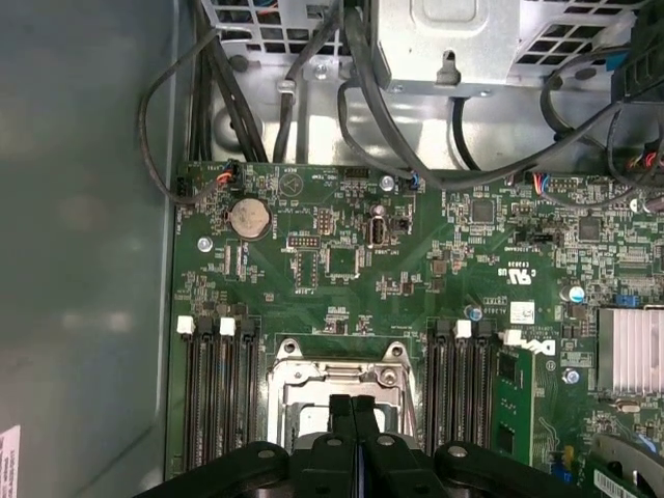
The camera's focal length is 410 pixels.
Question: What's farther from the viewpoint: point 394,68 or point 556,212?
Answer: Point 556,212.

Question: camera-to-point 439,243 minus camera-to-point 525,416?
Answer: 0.032 meters.

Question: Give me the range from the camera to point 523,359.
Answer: 0.188 meters.

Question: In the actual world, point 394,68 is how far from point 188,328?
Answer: 0.145 meters.

